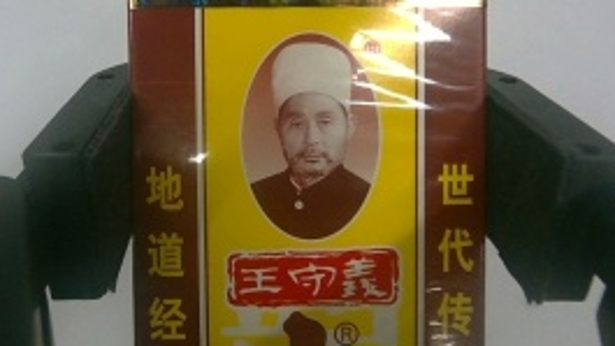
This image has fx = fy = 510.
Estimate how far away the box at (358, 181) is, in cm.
9.2
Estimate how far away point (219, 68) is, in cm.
9.1
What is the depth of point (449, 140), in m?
0.091
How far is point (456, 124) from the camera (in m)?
0.091
